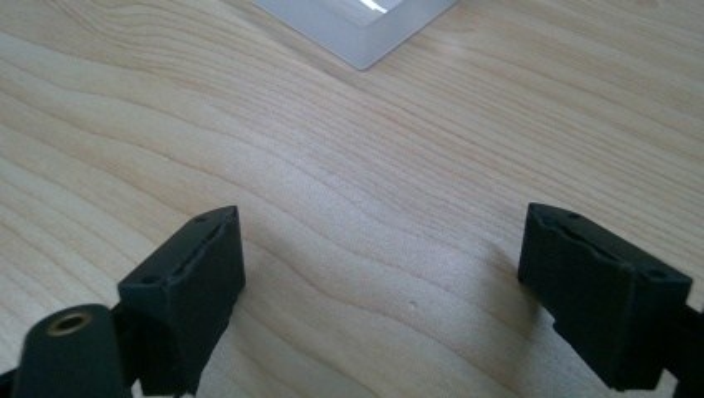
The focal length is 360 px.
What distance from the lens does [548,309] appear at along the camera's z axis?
0.257ft

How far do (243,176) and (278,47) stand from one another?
2.51 inches

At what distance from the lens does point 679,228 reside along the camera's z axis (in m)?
0.109

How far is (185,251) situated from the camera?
67 mm

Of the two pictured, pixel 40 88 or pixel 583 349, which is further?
pixel 40 88

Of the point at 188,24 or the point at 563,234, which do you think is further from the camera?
the point at 188,24

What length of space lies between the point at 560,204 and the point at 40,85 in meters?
0.193

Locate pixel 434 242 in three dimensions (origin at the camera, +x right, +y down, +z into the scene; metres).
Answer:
(0.024, 0.013, 0.107)

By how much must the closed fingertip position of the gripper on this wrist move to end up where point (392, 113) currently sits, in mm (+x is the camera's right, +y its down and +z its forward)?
(6, -38, 19)

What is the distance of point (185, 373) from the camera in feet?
0.199

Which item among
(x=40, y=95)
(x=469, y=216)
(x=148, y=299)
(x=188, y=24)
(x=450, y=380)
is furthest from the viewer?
(x=188, y=24)

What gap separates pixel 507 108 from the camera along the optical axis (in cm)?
13.2

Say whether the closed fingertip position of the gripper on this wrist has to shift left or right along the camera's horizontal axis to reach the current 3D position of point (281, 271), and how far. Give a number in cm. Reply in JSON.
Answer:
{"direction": "left", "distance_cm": 2.9}

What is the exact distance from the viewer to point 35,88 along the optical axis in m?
0.137

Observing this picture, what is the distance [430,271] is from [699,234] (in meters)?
0.083

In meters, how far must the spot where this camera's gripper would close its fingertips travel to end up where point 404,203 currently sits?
0.009

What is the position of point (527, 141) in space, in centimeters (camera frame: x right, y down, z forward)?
(6.1, -2.0, 12.5)

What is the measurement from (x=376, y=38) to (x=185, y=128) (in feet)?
0.264

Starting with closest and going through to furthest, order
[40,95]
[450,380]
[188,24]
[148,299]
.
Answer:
[148,299] < [450,380] < [40,95] < [188,24]

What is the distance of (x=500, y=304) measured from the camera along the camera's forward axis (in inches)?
3.86

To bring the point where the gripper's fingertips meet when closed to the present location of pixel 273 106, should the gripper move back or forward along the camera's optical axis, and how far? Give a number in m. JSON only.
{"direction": "forward", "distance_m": 0.020}

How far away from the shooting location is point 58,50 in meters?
0.148

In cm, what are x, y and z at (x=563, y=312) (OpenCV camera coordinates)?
(4.4, 2.4, 7.4)

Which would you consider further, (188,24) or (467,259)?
(188,24)

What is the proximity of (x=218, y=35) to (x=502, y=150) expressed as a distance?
0.407 ft

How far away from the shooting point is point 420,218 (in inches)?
4.36

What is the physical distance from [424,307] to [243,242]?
2.17 inches
